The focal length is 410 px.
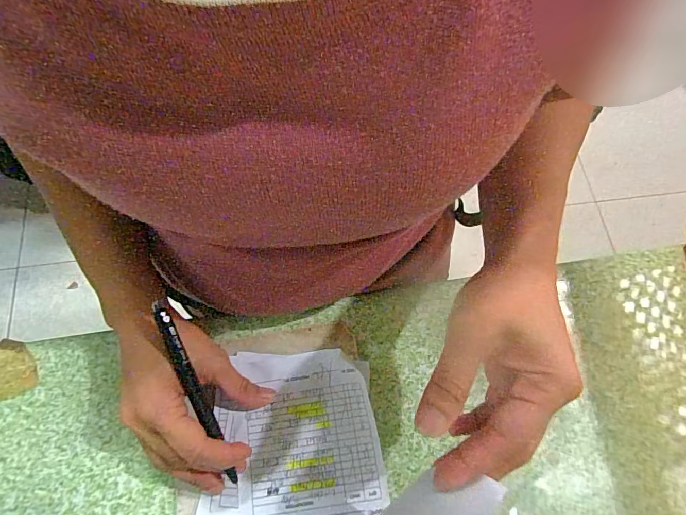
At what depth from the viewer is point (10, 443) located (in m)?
0.310

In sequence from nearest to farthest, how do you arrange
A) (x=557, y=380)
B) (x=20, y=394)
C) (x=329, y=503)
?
(x=557, y=380)
(x=329, y=503)
(x=20, y=394)

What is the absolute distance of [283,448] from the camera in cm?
30.5

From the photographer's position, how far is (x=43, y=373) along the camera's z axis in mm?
327

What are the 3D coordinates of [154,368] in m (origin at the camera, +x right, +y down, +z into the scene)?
(-0.124, 0.073, 0.266)

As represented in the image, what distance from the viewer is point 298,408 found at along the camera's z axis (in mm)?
313

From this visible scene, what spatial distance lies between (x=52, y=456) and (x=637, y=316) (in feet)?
1.583

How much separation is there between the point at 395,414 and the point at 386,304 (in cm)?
8.8

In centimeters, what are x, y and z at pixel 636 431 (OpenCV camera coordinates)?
(22.9, 13.6, 31.7)

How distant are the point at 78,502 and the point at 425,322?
0.295m

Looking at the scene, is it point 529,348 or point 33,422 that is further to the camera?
point 33,422

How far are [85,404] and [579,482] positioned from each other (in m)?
0.384

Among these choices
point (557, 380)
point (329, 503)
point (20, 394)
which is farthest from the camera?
point (20, 394)

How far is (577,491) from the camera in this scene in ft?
0.992

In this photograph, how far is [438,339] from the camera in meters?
0.339

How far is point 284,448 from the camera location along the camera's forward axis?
305 millimetres

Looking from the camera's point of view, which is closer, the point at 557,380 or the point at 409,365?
the point at 557,380

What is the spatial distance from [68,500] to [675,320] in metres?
0.502

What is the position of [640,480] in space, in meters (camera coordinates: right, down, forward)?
(0.222, 0.167, 0.304)

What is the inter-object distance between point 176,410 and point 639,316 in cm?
37.2

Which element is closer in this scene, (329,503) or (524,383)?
(524,383)

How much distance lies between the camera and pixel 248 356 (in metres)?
0.328

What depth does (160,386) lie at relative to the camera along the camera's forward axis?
26.2 cm
